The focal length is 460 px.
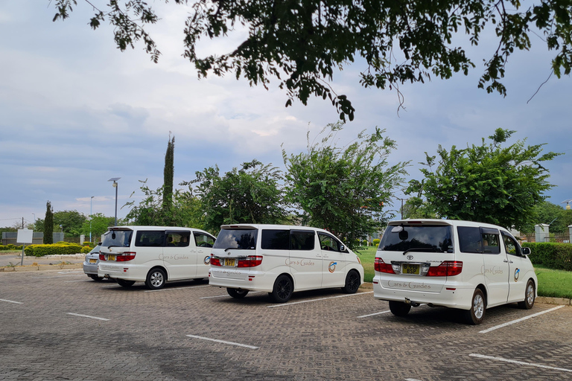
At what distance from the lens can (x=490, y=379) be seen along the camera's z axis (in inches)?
209

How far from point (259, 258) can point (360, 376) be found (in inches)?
227

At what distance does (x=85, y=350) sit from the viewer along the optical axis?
6.66 m

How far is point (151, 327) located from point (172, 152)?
32794 millimetres

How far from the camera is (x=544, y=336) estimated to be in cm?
764

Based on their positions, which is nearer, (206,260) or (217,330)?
(217,330)

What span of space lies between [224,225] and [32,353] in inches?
229

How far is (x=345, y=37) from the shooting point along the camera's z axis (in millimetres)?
5680

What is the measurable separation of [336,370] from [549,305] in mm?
7931

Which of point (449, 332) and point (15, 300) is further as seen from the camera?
point (15, 300)

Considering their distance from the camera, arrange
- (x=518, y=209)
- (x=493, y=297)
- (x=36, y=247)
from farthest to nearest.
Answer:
1. (x=36, y=247)
2. (x=518, y=209)
3. (x=493, y=297)

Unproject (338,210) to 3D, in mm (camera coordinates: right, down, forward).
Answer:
(1938, 728, 17109)

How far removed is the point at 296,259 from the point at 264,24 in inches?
276

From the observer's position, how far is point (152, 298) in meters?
12.5

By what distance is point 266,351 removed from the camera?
653 centimetres

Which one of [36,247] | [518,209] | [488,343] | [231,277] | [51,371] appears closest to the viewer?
[51,371]

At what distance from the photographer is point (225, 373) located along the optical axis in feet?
17.9

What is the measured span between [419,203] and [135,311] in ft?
31.2

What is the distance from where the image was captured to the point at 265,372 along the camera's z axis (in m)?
5.52

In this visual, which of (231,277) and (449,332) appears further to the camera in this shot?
(231,277)

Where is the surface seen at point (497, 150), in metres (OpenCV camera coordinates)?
(6.84, -1.29, 14.98)

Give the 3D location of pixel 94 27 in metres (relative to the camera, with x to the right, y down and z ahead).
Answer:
(-3.14, -2.66, 7.59)

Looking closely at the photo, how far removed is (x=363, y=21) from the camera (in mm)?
6121
